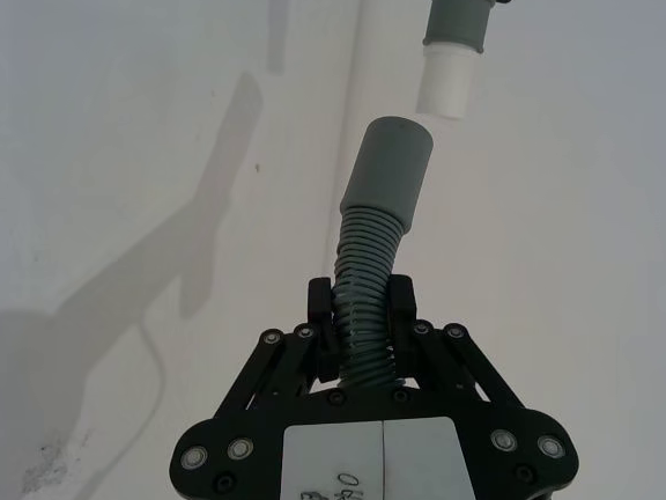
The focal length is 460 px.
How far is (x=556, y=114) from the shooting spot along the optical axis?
365mm

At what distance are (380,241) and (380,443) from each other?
75 millimetres

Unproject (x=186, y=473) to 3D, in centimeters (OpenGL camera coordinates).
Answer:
(-3.2, -4.9, -10.1)

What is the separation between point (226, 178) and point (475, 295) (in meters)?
0.264

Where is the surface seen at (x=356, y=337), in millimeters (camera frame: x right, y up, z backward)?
(8, -29, -152)

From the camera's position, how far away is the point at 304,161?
0.777ft

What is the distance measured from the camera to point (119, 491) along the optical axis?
0.548ft

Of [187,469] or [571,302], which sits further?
[571,302]

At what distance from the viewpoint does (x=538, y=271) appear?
14.35 inches

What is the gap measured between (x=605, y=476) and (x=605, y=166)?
9.41 inches

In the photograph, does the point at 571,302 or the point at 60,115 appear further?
the point at 571,302

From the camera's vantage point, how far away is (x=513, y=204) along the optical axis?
1.226 ft

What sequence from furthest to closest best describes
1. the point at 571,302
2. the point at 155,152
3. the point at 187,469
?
the point at 571,302, the point at 155,152, the point at 187,469

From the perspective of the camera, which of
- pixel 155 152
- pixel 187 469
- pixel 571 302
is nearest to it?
pixel 187 469

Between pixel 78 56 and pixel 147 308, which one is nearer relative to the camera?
pixel 78 56

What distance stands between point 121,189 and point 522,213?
0.317 meters

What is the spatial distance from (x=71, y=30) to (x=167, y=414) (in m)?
0.138

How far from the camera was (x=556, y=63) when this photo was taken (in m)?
0.368

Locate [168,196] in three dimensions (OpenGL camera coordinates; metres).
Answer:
(-0.059, 0.019, -0.163)

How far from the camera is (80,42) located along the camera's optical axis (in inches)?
4.93

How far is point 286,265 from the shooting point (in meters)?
0.238

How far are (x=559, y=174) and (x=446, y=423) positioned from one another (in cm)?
31.3

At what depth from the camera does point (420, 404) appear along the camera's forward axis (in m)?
0.114
